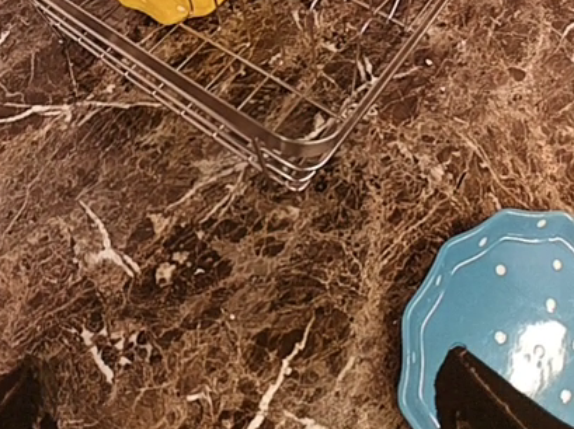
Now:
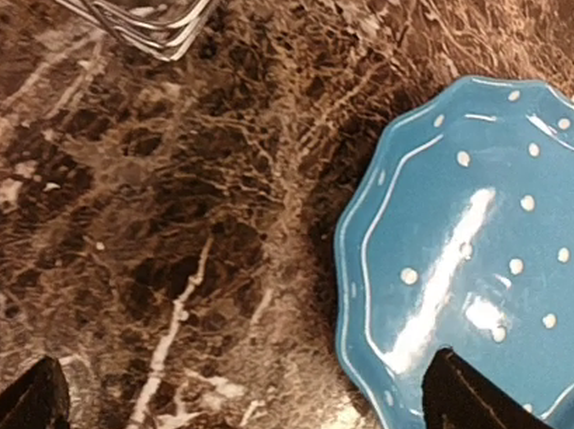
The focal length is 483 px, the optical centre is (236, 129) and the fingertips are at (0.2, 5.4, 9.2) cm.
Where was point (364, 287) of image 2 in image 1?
[421, 359]
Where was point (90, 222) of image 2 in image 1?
[226, 299]
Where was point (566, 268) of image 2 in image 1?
out of view
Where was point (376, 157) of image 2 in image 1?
[434, 266]
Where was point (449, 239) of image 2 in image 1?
[487, 327]
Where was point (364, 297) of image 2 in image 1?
[420, 366]
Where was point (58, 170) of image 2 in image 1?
[205, 260]
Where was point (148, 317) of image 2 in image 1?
[261, 370]
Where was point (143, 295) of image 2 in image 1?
[260, 354]
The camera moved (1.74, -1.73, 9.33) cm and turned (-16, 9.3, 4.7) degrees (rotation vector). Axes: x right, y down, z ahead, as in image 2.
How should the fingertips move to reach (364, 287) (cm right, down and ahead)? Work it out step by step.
In image 1: (421, 359)
Lens distortion: too large to triangulate
Estimated depth ≈ 19.5 cm
Right of the camera ≈ 5.5 cm
Down from the camera ≈ 6.8 cm
Offset = (right, down, depth) - fingertips = (5.5, 6.8, 19.5) - (0.2, 5.4, 9.2) = (5.3, 1.4, 10.3) cm
If I closed now, would that point be between the fingertips? no
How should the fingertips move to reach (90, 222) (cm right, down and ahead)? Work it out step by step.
In image 1: (226, 299)
Lens distortion: too large to triangulate
Estimated depth ≈ 21.1 cm
Right of the camera ≈ -6.7 cm
Down from the camera ≈ 4.2 cm
Offset = (right, down, depth) - fingertips = (-6.7, 4.2, 21.1) - (0.2, 5.4, 9.2) = (-6.9, -1.2, 11.9) cm
If I closed now, would that point be between the fingertips? no
